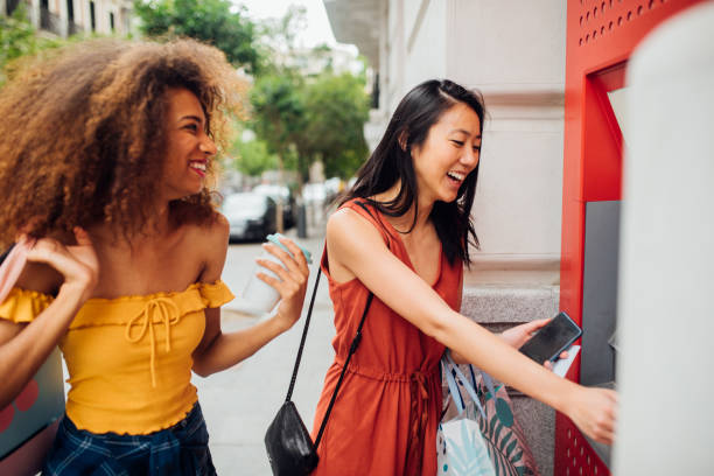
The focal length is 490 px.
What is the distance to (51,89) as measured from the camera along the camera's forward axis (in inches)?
47.0

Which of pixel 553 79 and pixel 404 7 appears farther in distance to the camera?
pixel 404 7

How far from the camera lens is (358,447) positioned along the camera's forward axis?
4.90 feet

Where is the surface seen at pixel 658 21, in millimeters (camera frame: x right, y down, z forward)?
(700, -502, 1138)

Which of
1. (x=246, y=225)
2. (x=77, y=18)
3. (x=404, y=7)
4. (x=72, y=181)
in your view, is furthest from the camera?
(x=77, y=18)

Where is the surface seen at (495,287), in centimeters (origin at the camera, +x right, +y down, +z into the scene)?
(65, 23, 230)

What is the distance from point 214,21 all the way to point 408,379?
13.1 meters

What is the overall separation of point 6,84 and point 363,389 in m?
1.32

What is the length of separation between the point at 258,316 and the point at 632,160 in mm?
1160

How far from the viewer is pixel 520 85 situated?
2.21m

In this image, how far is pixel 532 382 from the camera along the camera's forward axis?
41.8 inches

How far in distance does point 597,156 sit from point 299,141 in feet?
57.7

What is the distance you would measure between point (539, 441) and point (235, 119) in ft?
6.31

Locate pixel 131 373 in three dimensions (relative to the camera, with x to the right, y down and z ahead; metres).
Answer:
(-0.59, 0.36, 1.28)

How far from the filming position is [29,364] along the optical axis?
1.07 metres

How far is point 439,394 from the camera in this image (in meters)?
1.63

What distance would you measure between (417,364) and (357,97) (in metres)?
19.7

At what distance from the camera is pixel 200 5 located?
486 inches

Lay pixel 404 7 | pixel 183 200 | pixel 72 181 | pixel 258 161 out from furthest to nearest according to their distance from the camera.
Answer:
pixel 258 161, pixel 404 7, pixel 183 200, pixel 72 181

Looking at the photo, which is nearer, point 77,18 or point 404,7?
point 404,7

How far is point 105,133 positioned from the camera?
1209mm

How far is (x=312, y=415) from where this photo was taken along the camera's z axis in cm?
383

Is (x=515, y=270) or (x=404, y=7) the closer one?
(x=515, y=270)
